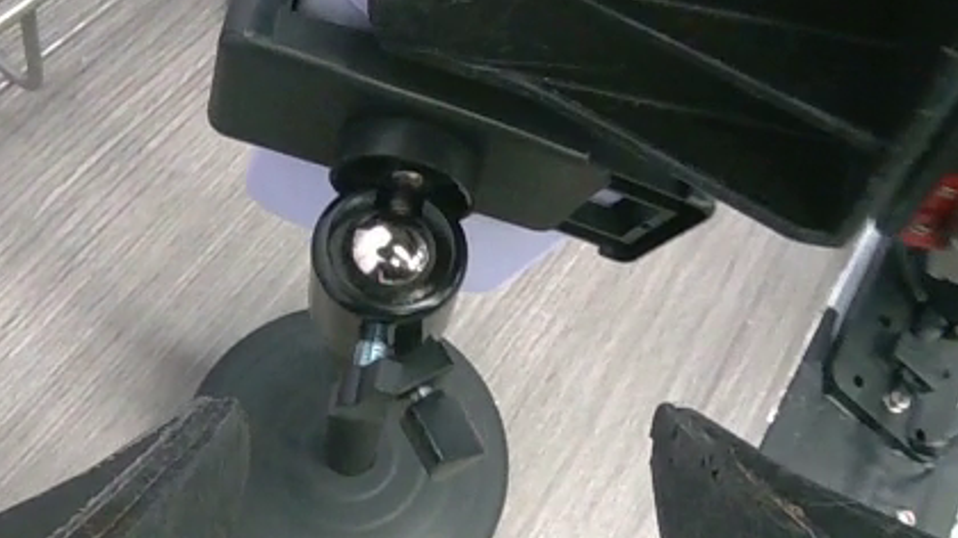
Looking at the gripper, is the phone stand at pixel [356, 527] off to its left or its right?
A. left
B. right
A.
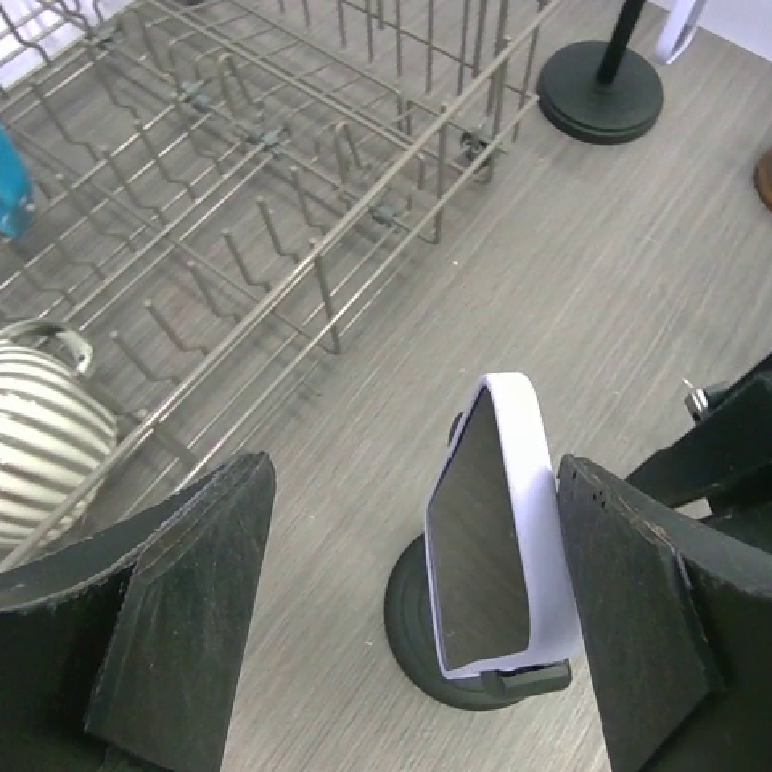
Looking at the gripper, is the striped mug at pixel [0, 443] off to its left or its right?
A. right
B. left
B.
